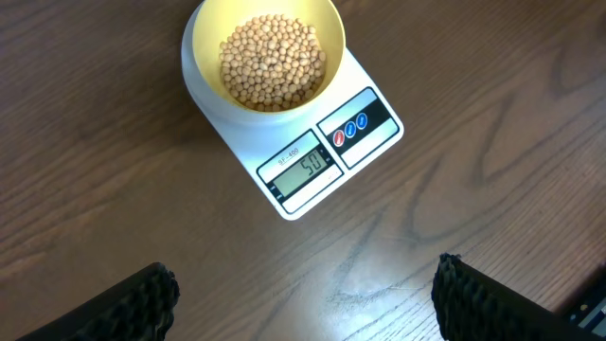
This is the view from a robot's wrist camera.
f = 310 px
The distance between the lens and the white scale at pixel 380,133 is 12.1 in.
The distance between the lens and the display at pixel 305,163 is 11.7 in.
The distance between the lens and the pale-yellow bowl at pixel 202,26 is 9.4 in.
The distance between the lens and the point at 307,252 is 12.1 in.
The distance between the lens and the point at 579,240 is 12.9 in.
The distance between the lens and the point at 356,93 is 11.9 in.
